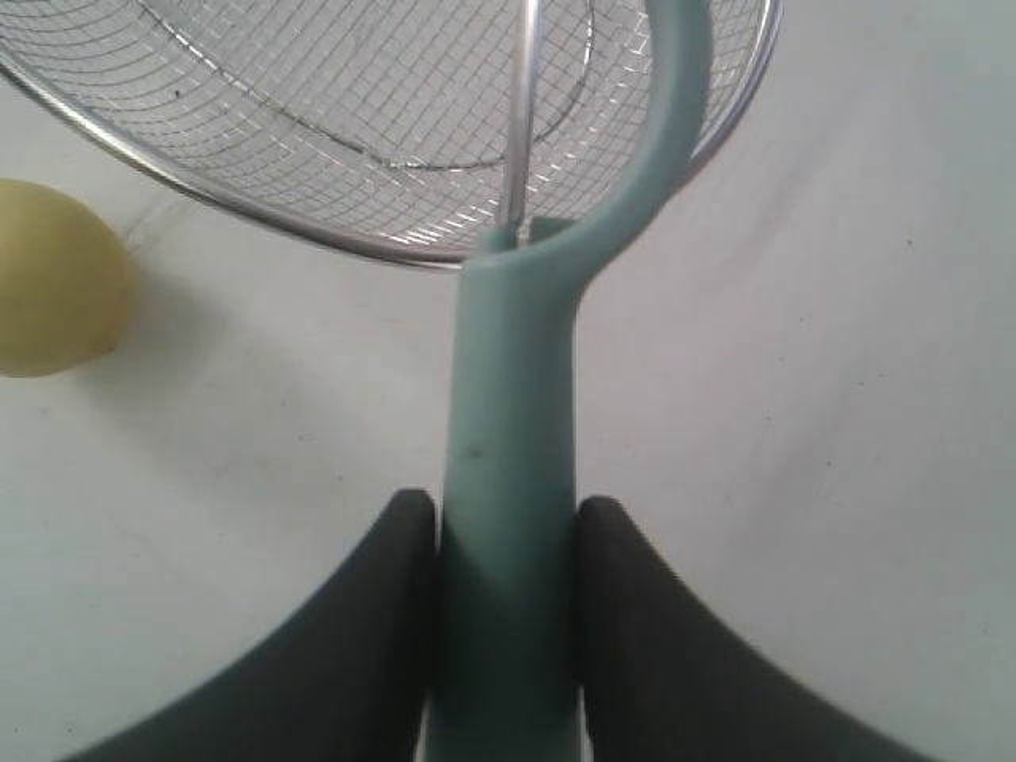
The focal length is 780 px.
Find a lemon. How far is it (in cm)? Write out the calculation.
Pixel: (56, 278)
Edges: (68, 196), (68, 369)
Size in the image = 369 - 196 = 173 px
Actual size: about 5.2 cm
Distance from the camera = focal length * actual size / size in the image = 780 * 5.2 / 173 = 23.4 cm
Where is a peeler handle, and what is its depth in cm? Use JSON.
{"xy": [513, 477], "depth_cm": 10.9}
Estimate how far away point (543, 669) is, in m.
0.10
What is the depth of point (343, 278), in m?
0.28
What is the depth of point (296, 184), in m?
0.28
